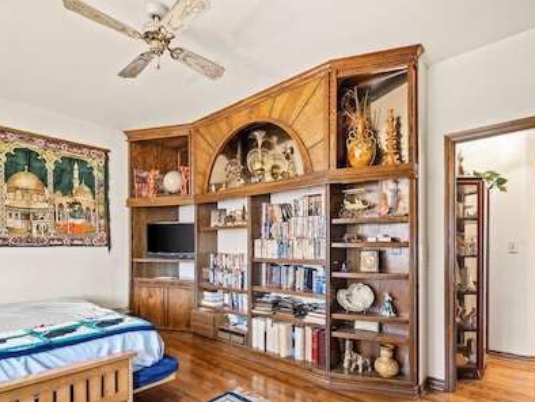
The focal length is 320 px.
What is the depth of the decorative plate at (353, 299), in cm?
279.9
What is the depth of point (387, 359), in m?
2.633
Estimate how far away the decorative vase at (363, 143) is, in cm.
270.1
